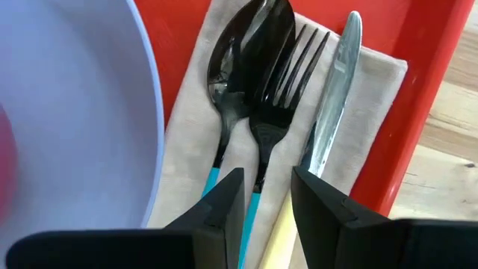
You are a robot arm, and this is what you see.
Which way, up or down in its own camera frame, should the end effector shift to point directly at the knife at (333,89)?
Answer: Go up to aim at the knife at (333,89).
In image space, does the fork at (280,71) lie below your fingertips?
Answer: No.
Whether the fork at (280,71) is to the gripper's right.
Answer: Yes.
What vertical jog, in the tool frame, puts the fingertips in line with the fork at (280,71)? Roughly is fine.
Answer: The up/down move of the end effector in its own frame that lines it up with the fork at (280,71) is 0.04 m up.
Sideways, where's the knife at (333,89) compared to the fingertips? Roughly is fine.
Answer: Something like 0.04 m to the right.
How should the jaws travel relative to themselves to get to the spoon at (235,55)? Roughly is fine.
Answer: You'd move 0.01 m to the left, 0.05 m up and 0.04 m forward.
